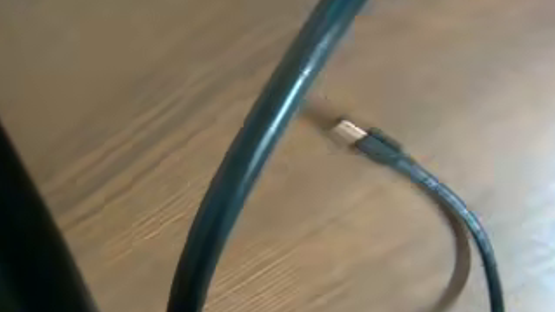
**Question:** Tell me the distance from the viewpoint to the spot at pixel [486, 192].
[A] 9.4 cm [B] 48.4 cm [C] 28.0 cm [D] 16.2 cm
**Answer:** C

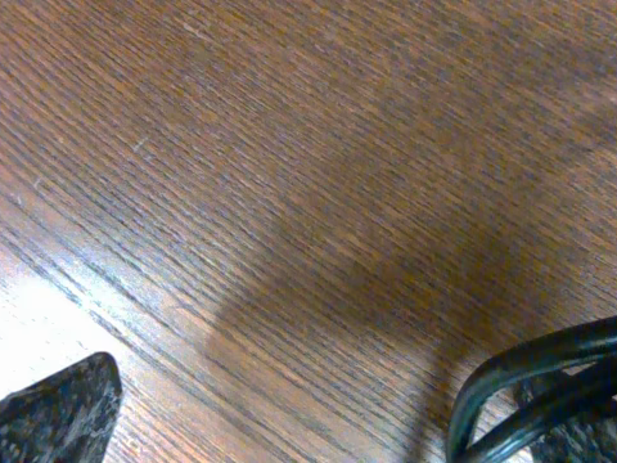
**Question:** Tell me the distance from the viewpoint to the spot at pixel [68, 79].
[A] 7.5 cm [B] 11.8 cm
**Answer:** B

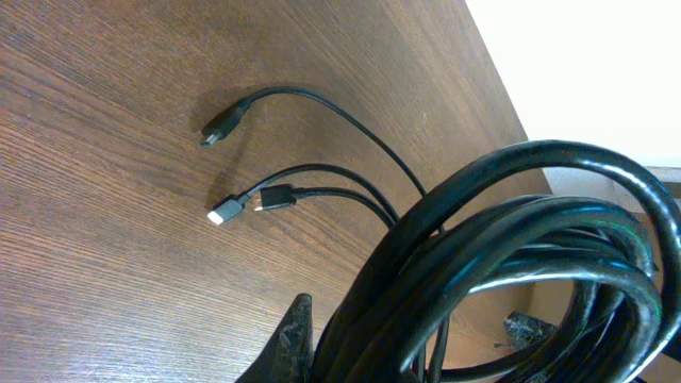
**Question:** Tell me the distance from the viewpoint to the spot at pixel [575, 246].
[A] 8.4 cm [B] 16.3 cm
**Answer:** A

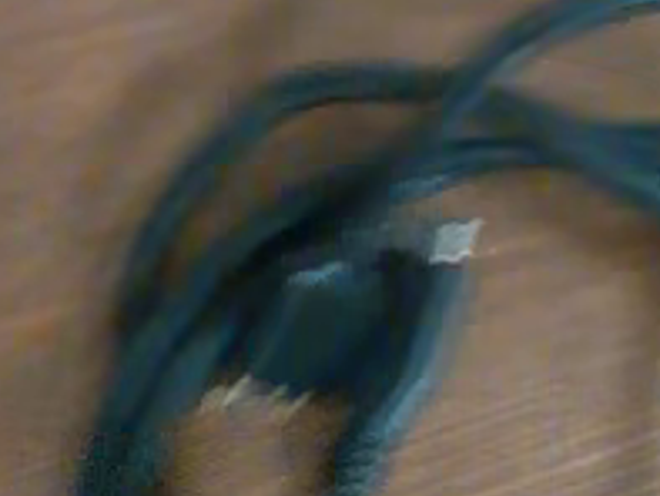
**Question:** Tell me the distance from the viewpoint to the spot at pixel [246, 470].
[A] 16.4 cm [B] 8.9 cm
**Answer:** A

